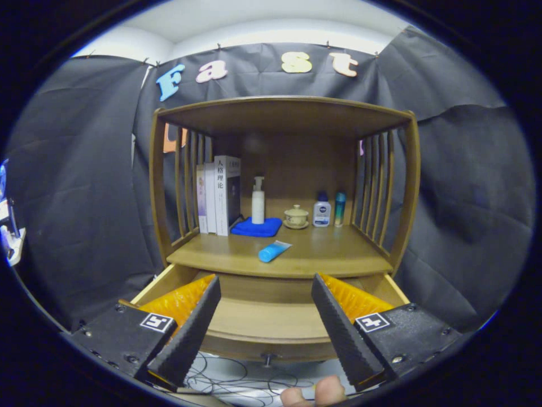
Query: So how far away from us is the lidded cup near x=296, y=216 in this picture?
Result: 58.0 centimetres
Query: What is the distance between the camera and the surface at x=393, y=222?
Result: 88.0 centimetres
Query: Would you say the surface at x=228, y=194 lies more than 130 centimetres from where the camera is? Yes or no?
Result: no
Query: What is the Euclidean distance between the white pump bottle near x=258, y=200 and the blue cloth near x=257, y=228?
Result: 11.5 centimetres
Query: In this picture, how far from the camera is the countertop stand books near x=219, y=195?
Result: 50.3 centimetres
Query: Which is the closer of the two, the blue tube near x=272, y=251 or the blue cloth near x=257, y=228?
Result: the blue tube
